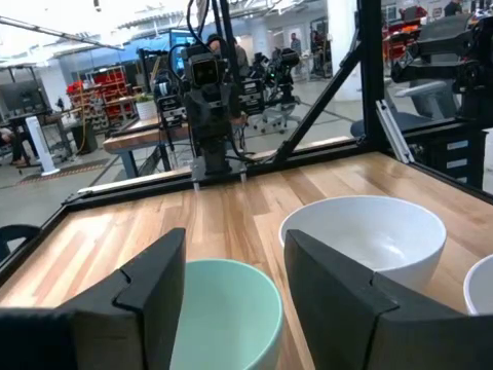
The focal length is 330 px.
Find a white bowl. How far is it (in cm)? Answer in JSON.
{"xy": [380, 229], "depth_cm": 37.2}
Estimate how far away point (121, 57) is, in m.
5.043
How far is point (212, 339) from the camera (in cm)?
30.1
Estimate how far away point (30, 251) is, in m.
0.612
